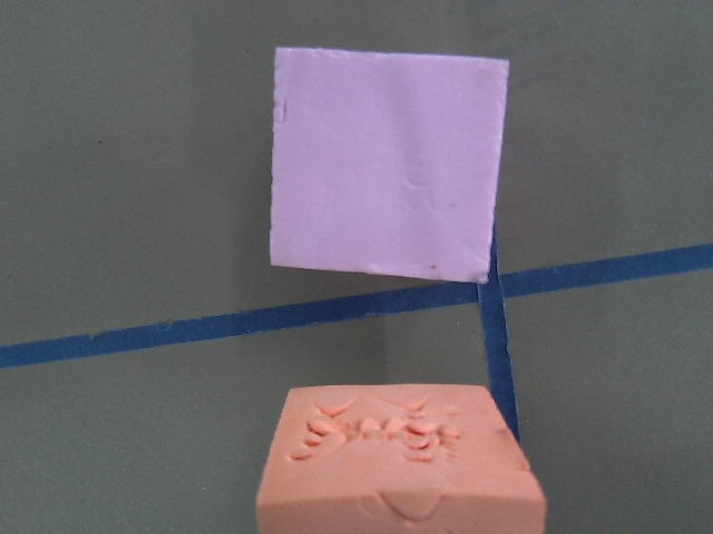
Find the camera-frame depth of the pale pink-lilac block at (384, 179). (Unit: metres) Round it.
0.14
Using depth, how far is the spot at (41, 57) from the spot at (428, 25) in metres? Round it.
0.15
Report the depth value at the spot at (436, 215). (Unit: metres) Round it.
0.14
